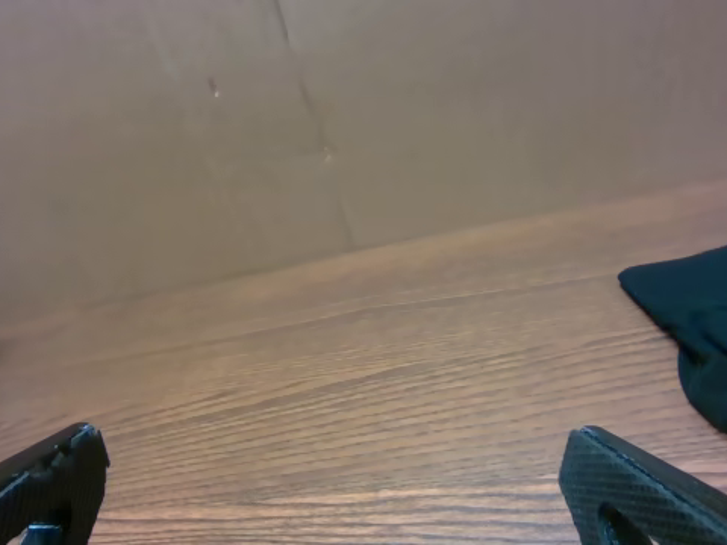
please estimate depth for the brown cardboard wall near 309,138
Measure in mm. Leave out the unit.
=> 571
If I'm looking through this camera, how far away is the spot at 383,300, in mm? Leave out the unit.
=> 515
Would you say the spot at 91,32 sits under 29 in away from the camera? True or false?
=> true
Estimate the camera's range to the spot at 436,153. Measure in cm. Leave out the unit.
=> 57.2
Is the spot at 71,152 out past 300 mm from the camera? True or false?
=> true
